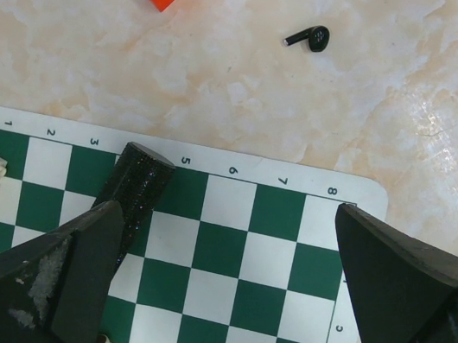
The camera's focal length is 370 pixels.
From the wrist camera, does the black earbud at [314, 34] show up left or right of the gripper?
Right!
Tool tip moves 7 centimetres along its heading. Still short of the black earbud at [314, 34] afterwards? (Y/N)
Y
